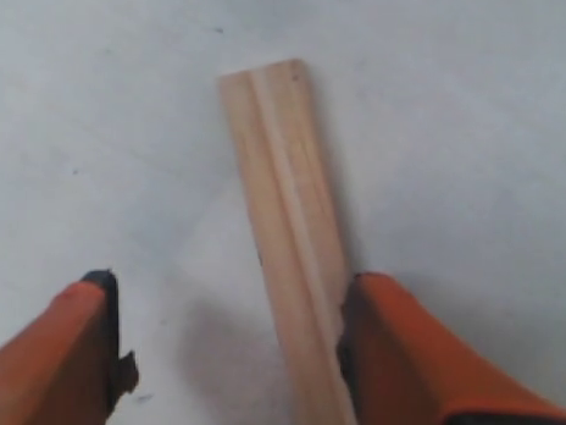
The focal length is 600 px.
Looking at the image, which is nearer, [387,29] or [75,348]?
[75,348]

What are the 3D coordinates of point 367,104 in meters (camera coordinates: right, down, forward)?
(0.018, -0.023, 0.127)

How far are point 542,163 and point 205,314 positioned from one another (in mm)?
79

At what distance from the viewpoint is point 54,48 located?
129 millimetres

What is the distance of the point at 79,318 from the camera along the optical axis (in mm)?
94

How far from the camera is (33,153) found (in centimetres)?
13.5

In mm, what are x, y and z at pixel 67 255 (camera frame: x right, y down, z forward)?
(-51, 10, 140)

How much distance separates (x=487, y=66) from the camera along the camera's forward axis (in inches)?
4.84

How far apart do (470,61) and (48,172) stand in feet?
0.313

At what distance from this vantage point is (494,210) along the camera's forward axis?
13.0 centimetres

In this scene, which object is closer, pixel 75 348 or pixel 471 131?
pixel 75 348

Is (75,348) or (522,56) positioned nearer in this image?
(75,348)

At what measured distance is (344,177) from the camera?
0.131 metres

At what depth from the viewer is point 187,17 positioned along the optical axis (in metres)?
0.125

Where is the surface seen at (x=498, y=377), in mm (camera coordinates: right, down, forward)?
(29, 22, 86)

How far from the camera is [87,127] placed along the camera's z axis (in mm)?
133

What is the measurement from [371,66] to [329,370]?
0.066 meters

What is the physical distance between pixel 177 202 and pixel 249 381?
0.045 metres

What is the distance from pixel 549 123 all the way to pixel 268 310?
7.1 cm

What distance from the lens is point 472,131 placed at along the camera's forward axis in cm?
12.6

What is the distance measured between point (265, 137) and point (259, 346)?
0.048m
